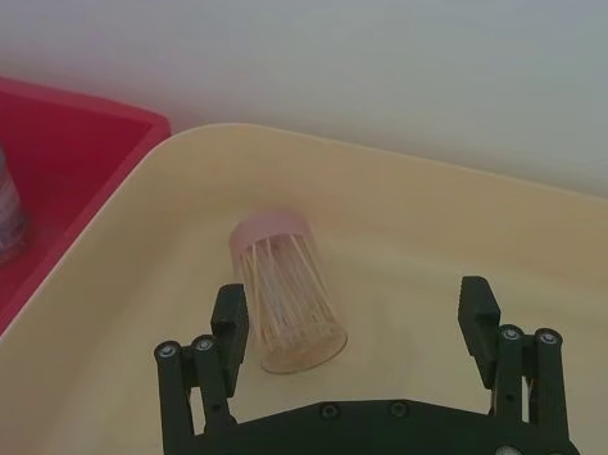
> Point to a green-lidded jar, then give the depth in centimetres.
I can't tell, because I don't see any green-lidded jar.
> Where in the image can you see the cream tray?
(589, 280)
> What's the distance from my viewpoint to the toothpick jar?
26.3 centimeters
